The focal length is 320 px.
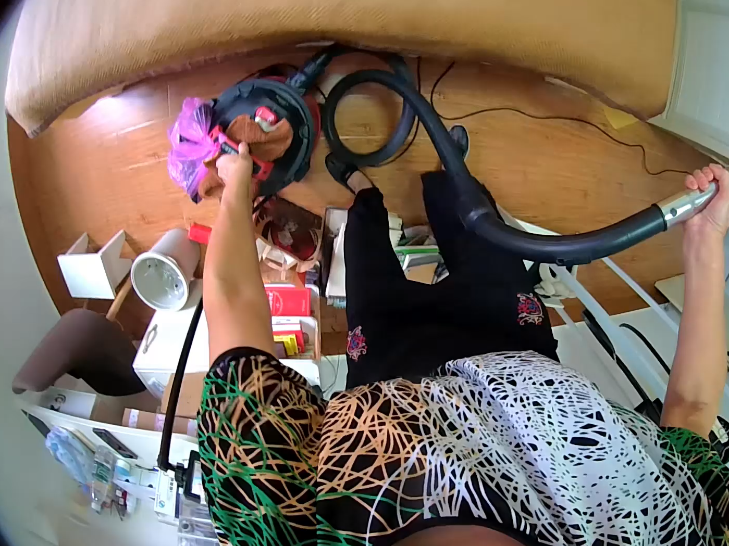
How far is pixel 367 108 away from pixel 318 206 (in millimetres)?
406

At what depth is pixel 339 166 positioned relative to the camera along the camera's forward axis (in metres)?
1.065

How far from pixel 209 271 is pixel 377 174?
0.930 meters

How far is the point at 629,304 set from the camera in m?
1.657

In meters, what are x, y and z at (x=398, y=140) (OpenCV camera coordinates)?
(0.081, -0.359, 0.809)

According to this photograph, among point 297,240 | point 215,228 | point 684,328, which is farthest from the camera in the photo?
point 297,240

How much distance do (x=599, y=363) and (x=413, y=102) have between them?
136.5cm

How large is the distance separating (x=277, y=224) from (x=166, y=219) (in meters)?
0.576

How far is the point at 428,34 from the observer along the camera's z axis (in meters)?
0.472

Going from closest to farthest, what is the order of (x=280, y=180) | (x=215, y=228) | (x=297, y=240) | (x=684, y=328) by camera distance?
(x=684, y=328) → (x=215, y=228) → (x=280, y=180) → (x=297, y=240)

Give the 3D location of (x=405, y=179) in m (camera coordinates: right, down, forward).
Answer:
(0.152, -0.360, 1.187)

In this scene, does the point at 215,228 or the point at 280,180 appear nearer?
the point at 215,228

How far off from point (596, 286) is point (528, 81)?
128.0 centimetres

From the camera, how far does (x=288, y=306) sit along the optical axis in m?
1.143

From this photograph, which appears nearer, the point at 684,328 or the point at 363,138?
the point at 684,328

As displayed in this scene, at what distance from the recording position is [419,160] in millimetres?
1103

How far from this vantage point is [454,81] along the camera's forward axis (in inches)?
37.57

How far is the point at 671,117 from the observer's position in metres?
0.851

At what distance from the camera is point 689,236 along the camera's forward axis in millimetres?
232

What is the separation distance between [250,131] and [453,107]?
76.5cm

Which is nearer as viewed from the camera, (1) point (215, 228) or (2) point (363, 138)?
(1) point (215, 228)

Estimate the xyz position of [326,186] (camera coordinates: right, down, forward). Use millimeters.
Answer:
(-153, -333, 1212)

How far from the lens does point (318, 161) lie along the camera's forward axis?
3.735 feet
